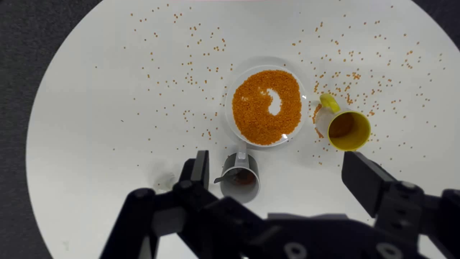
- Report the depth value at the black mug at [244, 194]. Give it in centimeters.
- about 55 cm
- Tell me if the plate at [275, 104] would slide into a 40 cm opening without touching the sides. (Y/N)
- Y
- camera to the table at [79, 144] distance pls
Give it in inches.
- about 25 in
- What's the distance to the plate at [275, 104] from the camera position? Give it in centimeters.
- about 57 cm
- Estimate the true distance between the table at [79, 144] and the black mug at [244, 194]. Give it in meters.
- about 0.44 m
